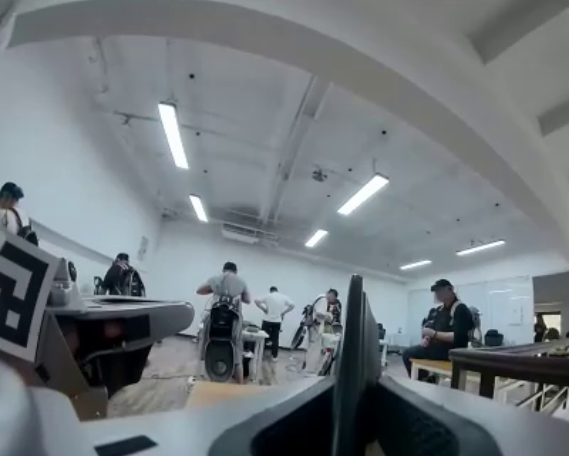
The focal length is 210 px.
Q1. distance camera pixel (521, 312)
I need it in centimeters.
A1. 262.3cm

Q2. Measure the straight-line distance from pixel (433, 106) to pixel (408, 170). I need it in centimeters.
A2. 286.5cm

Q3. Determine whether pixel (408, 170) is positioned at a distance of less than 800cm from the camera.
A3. Yep

